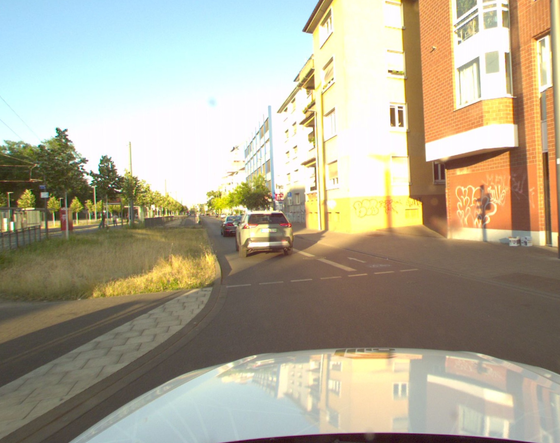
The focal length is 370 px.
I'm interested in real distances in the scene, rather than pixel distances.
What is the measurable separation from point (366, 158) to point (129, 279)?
635 inches

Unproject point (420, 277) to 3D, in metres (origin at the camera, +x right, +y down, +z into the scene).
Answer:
(3.08, 1.21, 7.68)

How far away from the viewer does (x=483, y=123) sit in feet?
36.6

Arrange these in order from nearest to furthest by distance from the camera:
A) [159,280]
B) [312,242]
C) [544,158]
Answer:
[159,280] < [544,158] < [312,242]

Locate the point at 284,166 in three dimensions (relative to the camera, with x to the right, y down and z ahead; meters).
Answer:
(1.06, -7.27, 50.56)

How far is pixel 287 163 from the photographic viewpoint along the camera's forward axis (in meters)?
49.2

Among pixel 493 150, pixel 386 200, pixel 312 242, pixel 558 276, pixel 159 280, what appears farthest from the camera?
pixel 386 200

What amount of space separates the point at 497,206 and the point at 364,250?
16.5ft

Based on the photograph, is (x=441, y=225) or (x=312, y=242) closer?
(x=312, y=242)

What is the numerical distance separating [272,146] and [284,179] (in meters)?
10.3

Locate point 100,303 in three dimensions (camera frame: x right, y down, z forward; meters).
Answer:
(-3.00, 1.39, 7.40)

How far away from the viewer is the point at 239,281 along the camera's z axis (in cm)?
873

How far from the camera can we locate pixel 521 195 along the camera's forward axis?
10910 mm

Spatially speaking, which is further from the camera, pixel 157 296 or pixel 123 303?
pixel 157 296

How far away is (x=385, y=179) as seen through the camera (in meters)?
22.1

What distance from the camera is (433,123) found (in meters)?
13.9

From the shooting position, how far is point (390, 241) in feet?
50.5

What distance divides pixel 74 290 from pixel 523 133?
492 inches

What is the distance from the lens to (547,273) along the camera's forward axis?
6813 millimetres

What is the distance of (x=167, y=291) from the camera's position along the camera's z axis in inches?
320

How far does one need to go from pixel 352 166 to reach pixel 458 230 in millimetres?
8803

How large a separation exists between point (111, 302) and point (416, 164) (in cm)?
1973

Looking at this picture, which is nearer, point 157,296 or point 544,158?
point 157,296
